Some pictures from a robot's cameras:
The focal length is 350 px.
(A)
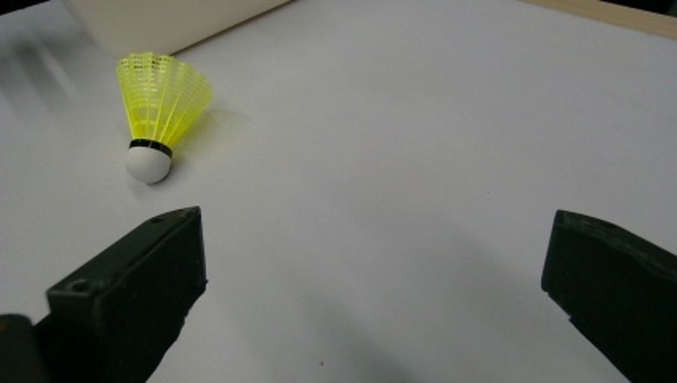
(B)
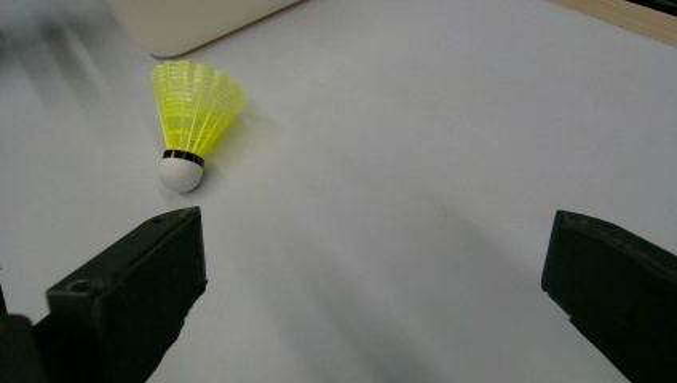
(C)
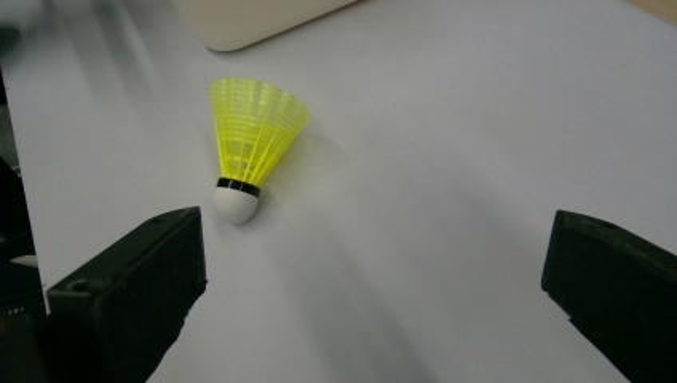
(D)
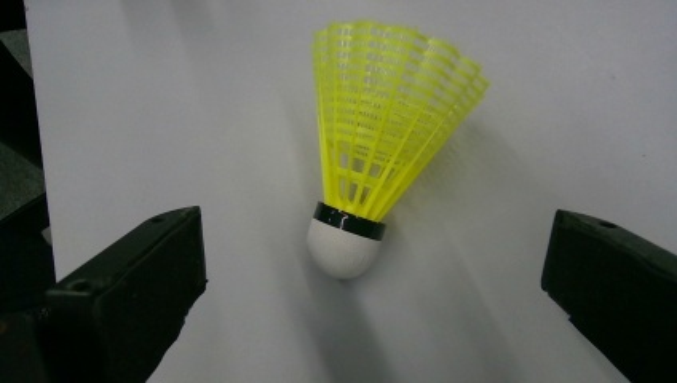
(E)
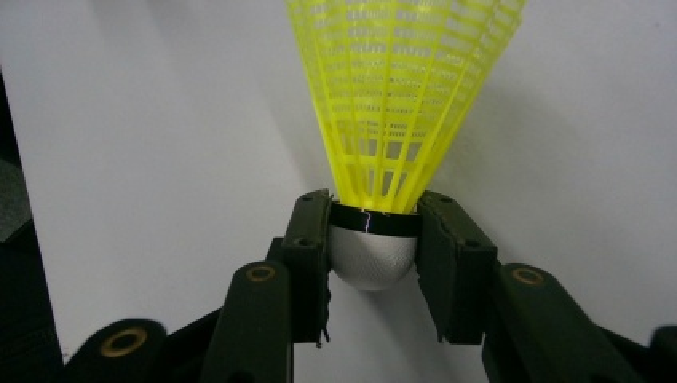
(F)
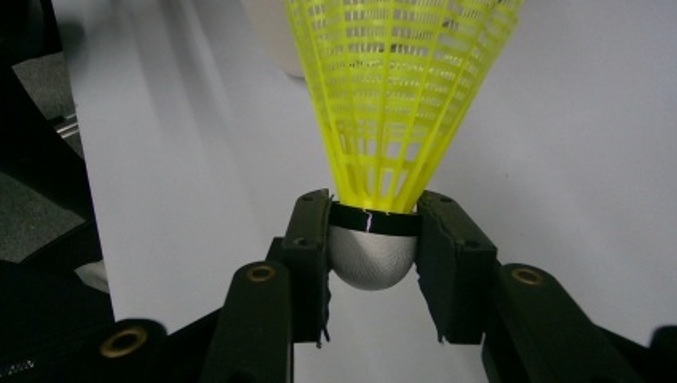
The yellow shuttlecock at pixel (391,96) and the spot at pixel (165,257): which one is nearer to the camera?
The yellow shuttlecock at pixel (391,96).
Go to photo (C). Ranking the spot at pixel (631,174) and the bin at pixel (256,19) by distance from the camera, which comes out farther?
The bin at pixel (256,19).
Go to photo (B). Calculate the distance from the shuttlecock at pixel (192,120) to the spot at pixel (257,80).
9.4 cm.
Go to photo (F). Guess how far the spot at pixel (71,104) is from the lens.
118.3 cm.
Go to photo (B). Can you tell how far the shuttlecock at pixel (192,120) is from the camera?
23.0 cm.
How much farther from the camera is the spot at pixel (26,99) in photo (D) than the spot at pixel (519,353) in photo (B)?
15.5 cm.
